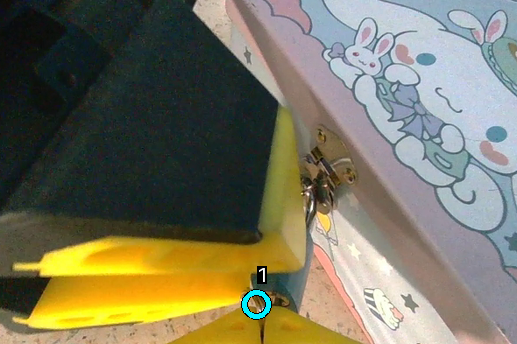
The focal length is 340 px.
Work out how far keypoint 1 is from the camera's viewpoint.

9cm

